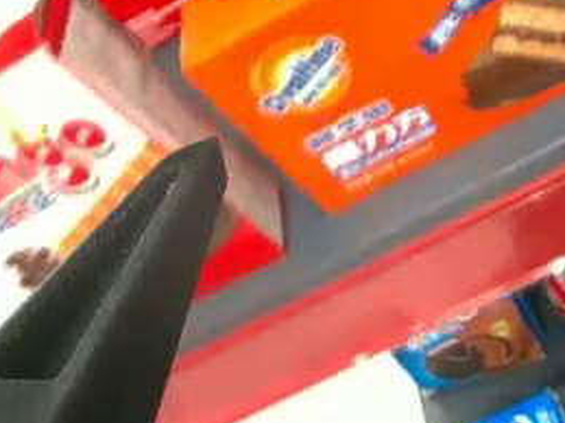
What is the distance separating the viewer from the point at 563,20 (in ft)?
0.803

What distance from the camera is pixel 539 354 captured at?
0.597 m

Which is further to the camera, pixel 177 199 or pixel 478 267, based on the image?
pixel 478 267

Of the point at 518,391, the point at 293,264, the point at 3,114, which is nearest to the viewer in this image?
the point at 3,114

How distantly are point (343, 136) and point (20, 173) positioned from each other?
0.112 meters

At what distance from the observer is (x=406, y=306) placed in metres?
0.296

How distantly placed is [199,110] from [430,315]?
4.93 inches

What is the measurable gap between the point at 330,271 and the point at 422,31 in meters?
0.107

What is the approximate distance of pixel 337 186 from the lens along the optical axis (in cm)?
30.4

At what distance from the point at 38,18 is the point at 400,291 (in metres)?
0.161

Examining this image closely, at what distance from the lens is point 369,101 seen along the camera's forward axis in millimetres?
269

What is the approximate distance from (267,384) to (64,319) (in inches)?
9.56

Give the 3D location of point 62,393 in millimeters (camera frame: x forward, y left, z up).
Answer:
(83, 22, -19)

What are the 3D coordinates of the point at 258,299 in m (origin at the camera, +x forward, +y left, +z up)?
(0.315, 0.008, -0.038)

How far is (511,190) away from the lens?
0.886ft

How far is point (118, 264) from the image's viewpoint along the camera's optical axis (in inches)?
3.97

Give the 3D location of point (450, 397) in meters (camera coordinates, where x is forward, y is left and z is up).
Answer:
(0.629, -0.151, -0.168)

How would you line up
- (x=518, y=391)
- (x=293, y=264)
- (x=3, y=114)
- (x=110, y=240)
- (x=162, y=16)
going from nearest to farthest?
(x=110, y=240) < (x=3, y=114) < (x=293, y=264) < (x=162, y=16) < (x=518, y=391)

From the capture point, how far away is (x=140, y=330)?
0.099m

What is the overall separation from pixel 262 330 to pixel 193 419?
6.1 cm

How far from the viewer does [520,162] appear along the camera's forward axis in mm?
269

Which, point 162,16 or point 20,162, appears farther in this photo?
point 162,16

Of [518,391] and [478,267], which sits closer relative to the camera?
[478,267]
